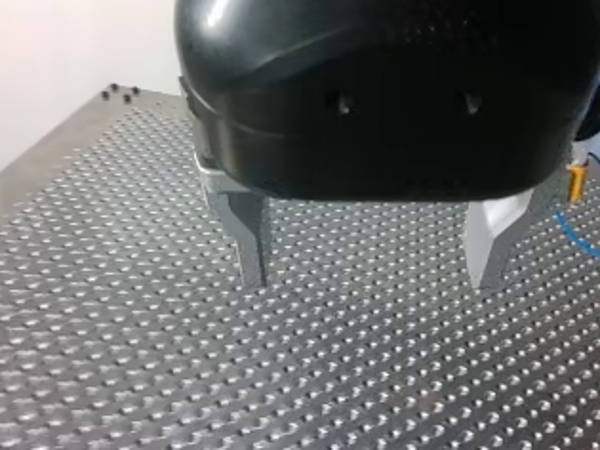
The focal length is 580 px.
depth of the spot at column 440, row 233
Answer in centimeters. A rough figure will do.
60
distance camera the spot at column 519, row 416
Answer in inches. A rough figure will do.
16
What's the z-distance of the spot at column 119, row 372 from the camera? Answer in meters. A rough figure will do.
0.42
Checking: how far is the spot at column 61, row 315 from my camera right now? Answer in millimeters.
459
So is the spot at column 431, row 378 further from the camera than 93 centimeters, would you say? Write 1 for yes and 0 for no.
0
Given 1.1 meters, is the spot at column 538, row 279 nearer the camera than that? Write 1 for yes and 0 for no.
1
